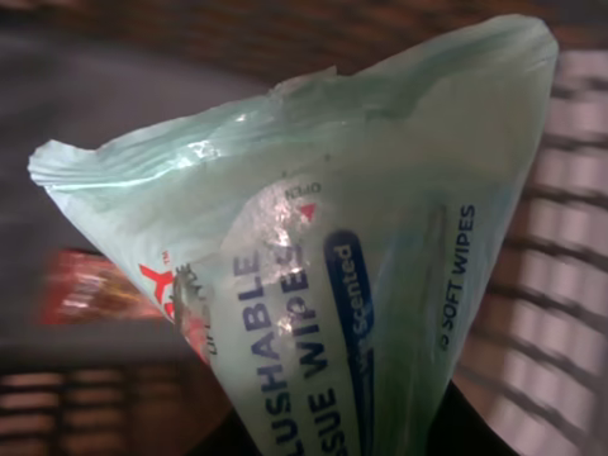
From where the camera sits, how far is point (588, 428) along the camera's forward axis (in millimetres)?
225

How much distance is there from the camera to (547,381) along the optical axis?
0.814 feet

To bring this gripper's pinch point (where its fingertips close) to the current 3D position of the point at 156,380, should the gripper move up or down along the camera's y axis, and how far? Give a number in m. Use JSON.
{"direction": "down", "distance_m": 0.078}

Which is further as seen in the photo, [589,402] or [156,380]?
[156,380]

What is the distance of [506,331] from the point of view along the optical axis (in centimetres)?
27.8

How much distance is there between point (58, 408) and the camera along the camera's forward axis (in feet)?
0.906

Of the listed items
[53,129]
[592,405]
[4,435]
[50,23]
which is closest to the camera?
[592,405]

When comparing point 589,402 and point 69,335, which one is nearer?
point 589,402

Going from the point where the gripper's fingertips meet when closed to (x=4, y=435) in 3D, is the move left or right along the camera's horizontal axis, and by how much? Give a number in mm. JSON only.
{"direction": "left", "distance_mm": 182}

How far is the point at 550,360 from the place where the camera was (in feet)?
0.819

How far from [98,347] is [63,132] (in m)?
0.157

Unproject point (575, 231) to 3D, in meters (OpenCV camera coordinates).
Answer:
(0.174, 0.002, 0.247)

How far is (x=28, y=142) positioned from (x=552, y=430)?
0.391 m

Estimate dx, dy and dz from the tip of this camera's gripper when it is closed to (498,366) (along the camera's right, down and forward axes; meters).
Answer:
(0.129, 0.065, 0.183)

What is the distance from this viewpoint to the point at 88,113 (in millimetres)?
307

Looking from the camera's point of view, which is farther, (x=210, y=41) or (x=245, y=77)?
(x=245, y=77)

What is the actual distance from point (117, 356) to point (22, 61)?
0.214m

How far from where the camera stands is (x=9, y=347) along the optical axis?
301 mm

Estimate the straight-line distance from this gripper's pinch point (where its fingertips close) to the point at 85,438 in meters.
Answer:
0.236

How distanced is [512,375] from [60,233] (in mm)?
332

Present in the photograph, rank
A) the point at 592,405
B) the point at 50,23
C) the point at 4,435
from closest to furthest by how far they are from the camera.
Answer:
the point at 592,405 → the point at 4,435 → the point at 50,23

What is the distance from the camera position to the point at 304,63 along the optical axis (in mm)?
284

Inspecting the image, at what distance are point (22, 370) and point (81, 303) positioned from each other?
0.196 feet

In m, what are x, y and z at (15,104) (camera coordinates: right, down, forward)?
(-0.190, -0.082, 0.290)

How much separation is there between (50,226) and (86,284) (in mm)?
48

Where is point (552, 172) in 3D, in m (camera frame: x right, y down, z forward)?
(0.165, -0.037, 0.257)

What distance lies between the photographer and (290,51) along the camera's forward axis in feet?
0.887
